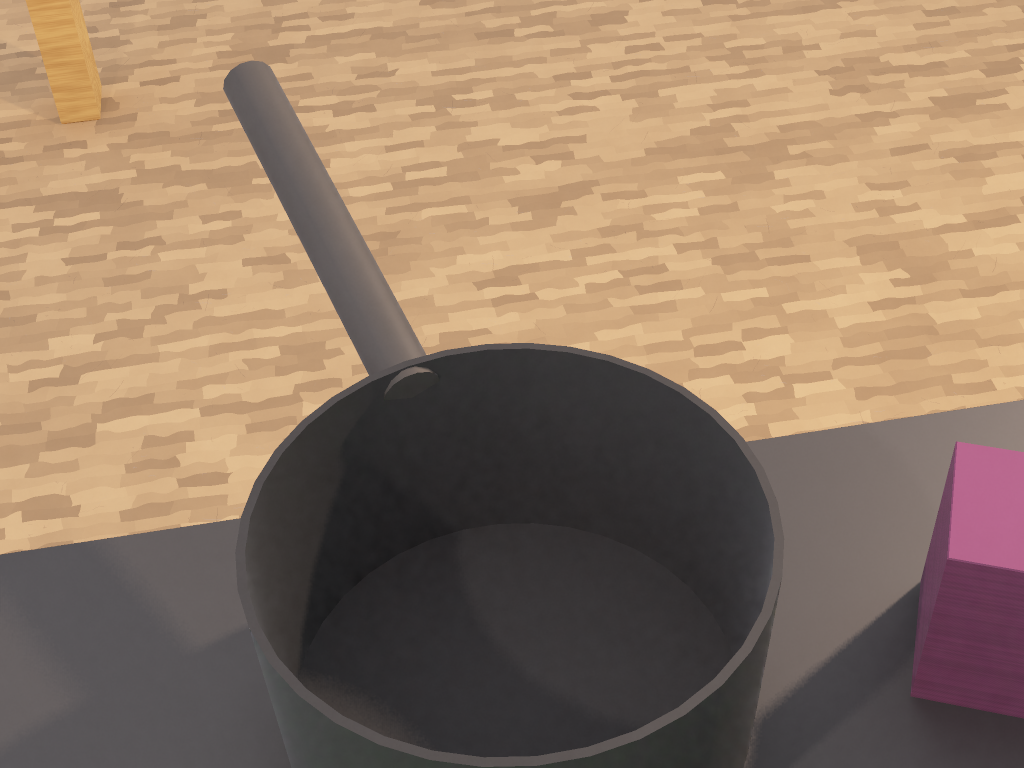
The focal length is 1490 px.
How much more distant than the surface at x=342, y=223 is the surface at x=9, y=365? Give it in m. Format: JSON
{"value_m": 1.31}
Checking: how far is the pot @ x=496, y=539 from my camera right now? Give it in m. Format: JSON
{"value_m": 0.58}
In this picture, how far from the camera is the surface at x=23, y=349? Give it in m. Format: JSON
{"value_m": 1.89}
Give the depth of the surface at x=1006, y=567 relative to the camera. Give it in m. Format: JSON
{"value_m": 0.47}
